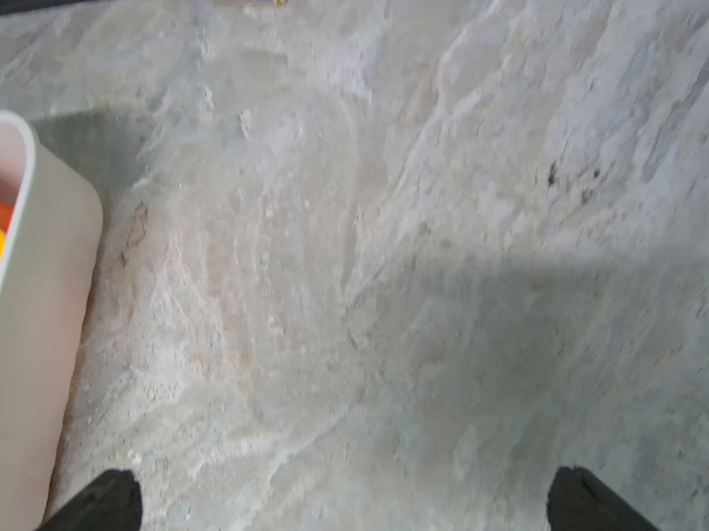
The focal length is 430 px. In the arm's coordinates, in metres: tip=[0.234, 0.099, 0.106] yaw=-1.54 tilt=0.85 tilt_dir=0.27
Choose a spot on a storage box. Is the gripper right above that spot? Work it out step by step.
Storage box: at (23, 333)
Spot straight below the gripper: (399, 457)
Offset right in the image ≈ -0.176 m
Offset up in the image ≈ 0.049 m
Image right, in the arm's axes = (cos(yaw), sin(yaw)) = (cos(-1.54), sin(-1.54)) = (0.031, -1.000)
Image up, in the arm's axes = (-sin(yaw), cos(yaw)) = (1.000, 0.031)
Move = offset right · image right + offset up · image up = -0.176 · (0.031, -1.000) + 0.049 · (1.000, 0.031) = (0.044, 0.178) m
Target = tip + move = (0.234, 0.099) + (0.044, 0.178) = (0.278, 0.277) m
Distance to move = √(0.044² + 0.178²) = 0.183 m
Lined up (within 0.02 m)? 0.183 ≥ 0.02, so no
